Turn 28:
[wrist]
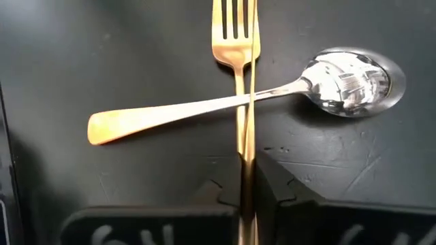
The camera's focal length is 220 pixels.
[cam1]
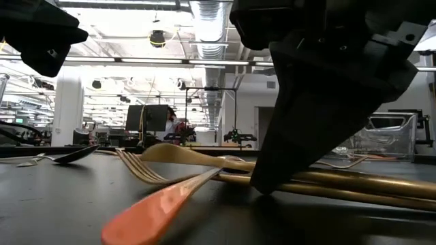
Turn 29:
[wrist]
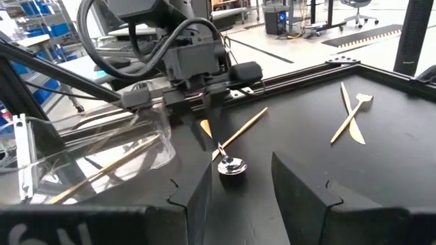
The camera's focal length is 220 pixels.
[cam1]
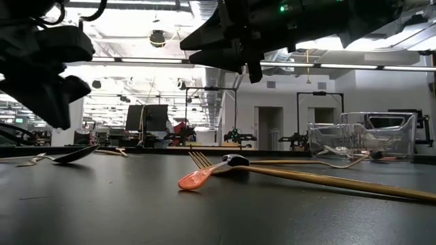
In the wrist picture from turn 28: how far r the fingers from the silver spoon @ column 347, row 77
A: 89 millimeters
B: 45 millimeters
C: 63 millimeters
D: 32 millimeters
C
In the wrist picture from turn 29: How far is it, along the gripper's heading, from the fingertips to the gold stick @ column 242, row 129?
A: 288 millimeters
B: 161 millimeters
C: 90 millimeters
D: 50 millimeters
A
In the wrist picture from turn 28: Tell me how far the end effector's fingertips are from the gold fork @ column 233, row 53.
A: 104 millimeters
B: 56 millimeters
B
